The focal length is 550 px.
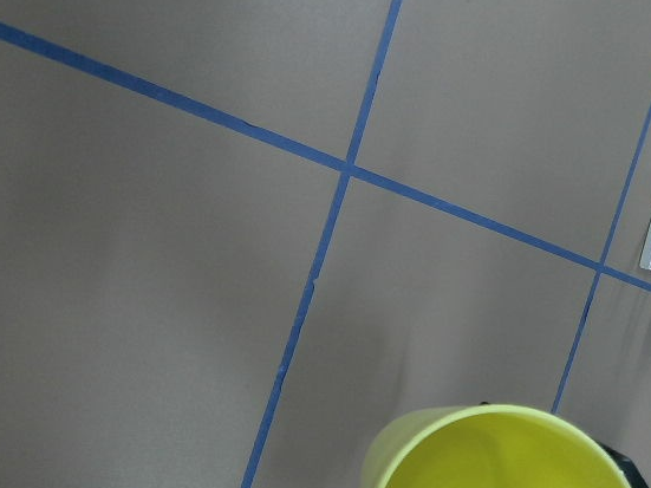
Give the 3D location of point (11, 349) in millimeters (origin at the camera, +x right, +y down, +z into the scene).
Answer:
(-214, 72, 374)

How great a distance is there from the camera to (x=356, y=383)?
0.525 metres

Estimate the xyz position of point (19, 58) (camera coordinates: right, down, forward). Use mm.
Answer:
(-194, -117, 347)

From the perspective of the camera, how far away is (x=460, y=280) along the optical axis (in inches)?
22.39

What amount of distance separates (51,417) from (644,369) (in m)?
0.753

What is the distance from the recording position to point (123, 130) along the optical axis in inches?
15.17

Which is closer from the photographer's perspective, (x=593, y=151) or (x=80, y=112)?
(x=80, y=112)

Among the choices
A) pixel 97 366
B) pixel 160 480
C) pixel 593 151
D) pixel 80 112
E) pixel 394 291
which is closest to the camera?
pixel 80 112

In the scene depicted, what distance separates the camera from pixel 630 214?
27.30 inches

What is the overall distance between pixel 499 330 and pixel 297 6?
15.69 inches

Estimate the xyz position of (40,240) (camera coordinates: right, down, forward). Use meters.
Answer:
(-0.192, -0.002, 0.372)

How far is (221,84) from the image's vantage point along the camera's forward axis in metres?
0.413

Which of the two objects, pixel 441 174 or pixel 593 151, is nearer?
pixel 441 174

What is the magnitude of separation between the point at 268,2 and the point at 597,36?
1.296 ft

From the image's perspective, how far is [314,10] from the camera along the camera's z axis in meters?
0.439

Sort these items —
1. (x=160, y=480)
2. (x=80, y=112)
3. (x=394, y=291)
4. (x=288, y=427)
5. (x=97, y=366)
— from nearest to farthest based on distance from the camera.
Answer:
(x=80, y=112)
(x=97, y=366)
(x=160, y=480)
(x=288, y=427)
(x=394, y=291)

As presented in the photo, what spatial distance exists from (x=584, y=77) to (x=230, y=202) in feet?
1.409

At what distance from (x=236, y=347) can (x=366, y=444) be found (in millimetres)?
183

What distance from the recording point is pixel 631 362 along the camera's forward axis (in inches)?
29.67

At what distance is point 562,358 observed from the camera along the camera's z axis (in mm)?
676

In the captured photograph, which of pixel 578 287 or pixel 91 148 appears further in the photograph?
pixel 578 287

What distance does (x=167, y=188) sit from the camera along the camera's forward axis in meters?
0.407

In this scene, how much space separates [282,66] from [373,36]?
0.091 metres
